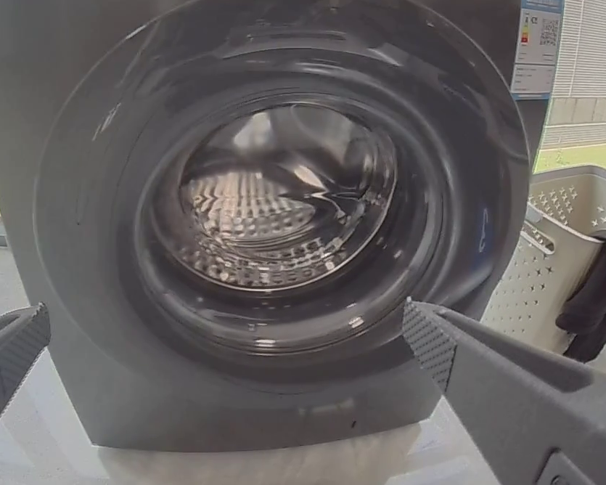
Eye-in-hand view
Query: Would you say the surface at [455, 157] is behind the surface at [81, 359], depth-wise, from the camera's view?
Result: nope
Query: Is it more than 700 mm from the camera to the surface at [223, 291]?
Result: nope
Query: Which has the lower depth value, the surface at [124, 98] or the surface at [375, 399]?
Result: the surface at [124, 98]
